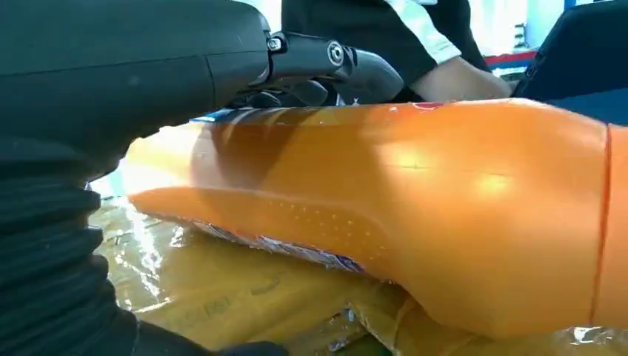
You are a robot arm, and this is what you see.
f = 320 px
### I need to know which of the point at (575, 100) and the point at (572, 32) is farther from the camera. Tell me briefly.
The point at (575, 100) is more distant.

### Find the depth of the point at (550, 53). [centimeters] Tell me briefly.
Depth: 29.1 cm.

